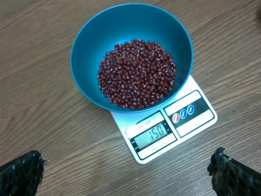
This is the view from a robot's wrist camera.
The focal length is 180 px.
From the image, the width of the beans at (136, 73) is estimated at 13 centimeters.
